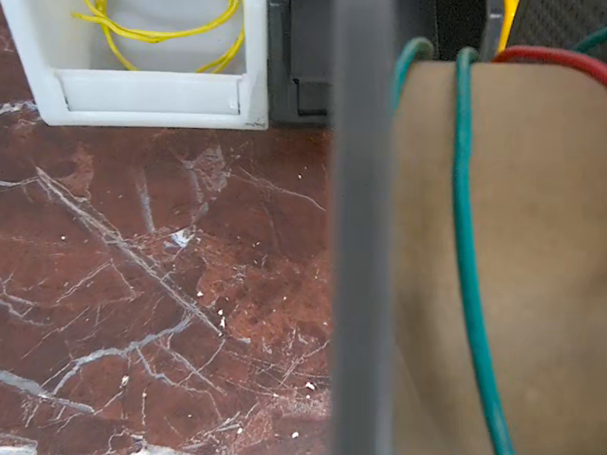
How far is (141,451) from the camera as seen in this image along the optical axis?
0.922 feet

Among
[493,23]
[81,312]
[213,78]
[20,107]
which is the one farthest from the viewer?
[20,107]

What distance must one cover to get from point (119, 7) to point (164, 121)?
92 millimetres

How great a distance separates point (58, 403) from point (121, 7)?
0.222 metres

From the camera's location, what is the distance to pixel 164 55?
1.038ft

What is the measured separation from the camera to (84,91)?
273 mm

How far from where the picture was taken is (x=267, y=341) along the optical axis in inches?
11.50

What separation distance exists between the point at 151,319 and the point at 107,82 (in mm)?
123

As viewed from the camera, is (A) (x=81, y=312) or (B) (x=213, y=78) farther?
(A) (x=81, y=312)

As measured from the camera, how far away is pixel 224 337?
0.292 meters

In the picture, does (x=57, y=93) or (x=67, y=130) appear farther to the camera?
(x=67, y=130)

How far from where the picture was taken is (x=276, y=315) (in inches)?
11.60

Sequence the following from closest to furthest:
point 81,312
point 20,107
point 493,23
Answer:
point 493,23, point 81,312, point 20,107

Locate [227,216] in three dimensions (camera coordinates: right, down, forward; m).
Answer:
(-0.044, -0.006, 0.304)

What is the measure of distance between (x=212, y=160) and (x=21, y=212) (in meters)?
0.111

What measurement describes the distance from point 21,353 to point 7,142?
0.115 meters

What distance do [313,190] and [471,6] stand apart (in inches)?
5.27

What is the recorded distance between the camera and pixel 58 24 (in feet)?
0.901

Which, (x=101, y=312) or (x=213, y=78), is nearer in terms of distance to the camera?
(x=213, y=78)

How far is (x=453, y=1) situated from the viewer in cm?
29.8

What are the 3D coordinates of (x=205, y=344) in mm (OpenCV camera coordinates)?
(-54, 62, 291)

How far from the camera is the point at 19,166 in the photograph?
30.8 cm

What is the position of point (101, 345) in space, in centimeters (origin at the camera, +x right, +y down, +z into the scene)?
(-11.1, 6.1, 29.1)
